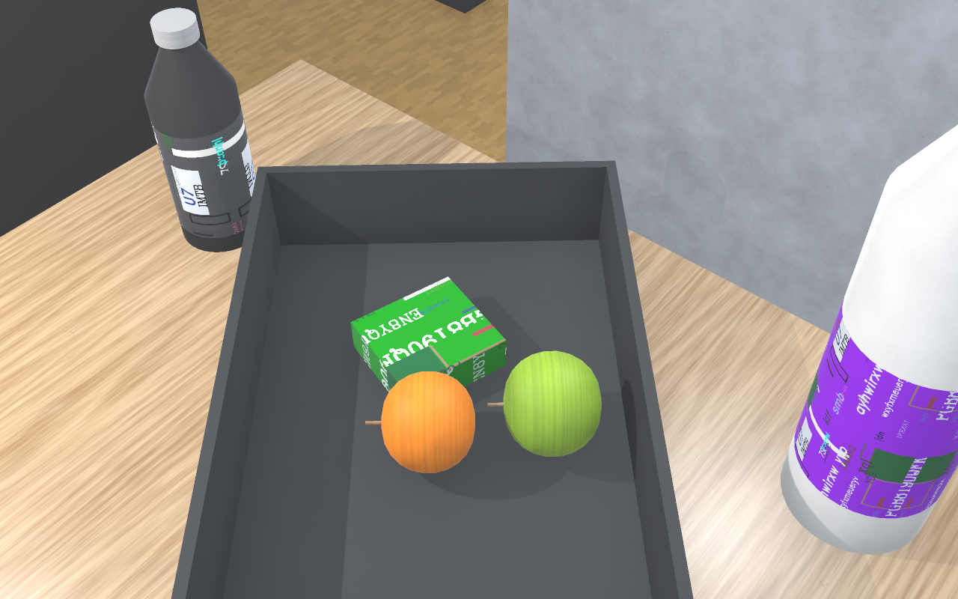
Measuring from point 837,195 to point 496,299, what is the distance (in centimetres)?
49.4

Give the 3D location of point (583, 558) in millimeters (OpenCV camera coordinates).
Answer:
(62, 153, 606)

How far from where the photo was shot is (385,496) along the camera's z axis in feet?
2.087

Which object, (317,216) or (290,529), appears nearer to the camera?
(290,529)

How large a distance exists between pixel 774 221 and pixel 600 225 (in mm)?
436

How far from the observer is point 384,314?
705mm

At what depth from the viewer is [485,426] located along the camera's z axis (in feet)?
2.208

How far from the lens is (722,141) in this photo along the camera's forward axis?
1.131 meters

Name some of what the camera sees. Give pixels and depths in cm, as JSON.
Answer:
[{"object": "bottle", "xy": [199, 135], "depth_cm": 71.3}]

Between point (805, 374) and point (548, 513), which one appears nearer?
point (548, 513)

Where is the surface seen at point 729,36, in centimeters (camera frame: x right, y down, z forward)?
(25.5, -26.8, 104.7)

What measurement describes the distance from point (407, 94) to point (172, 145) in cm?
137.1

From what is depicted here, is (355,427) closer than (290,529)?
No

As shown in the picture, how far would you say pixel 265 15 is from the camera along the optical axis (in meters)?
2.264

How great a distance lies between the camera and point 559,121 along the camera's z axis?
128.4cm

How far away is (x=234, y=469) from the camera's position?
62.4 cm

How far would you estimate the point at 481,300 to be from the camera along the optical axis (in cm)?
75.2

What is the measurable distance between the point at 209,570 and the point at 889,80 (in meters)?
0.752
